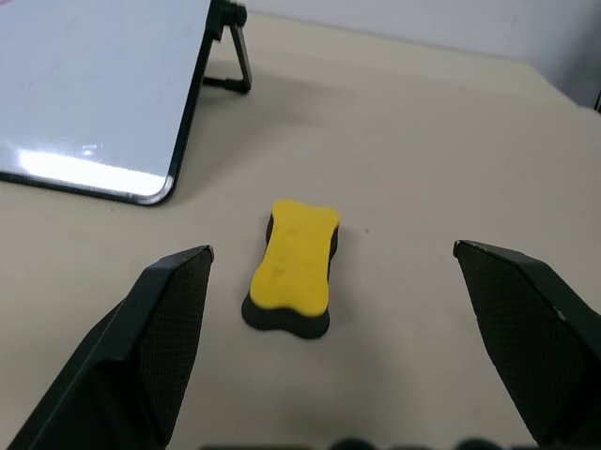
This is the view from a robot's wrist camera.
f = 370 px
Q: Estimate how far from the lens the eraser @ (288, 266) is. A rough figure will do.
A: About 6 in.
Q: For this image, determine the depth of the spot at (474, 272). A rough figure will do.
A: It's 4 in away.
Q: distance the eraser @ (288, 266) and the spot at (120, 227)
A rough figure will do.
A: About 4 in.
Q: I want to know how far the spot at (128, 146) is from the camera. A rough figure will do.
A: Looks like 8 in.
